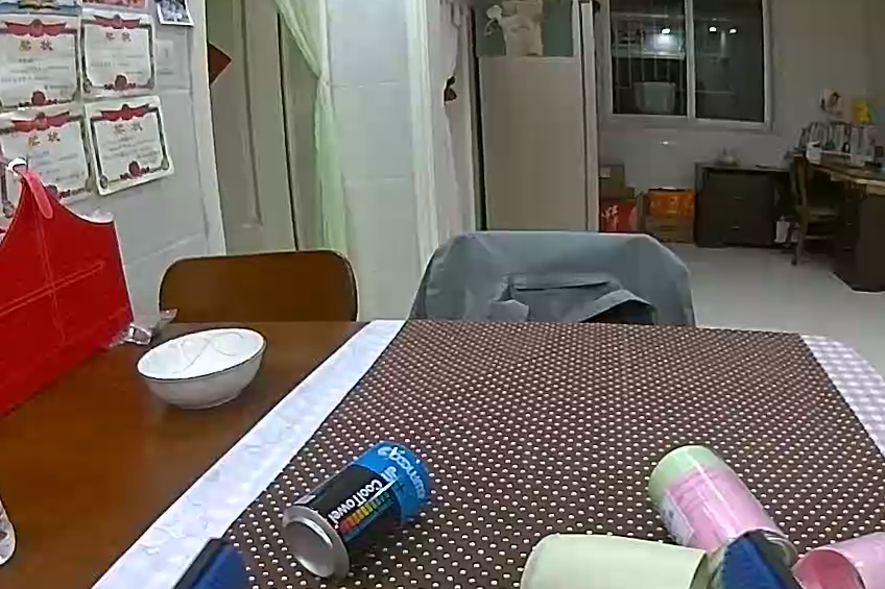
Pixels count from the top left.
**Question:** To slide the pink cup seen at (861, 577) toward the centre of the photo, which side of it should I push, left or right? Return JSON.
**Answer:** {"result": "right"}

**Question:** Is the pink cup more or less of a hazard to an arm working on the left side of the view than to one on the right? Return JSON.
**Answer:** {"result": "less"}

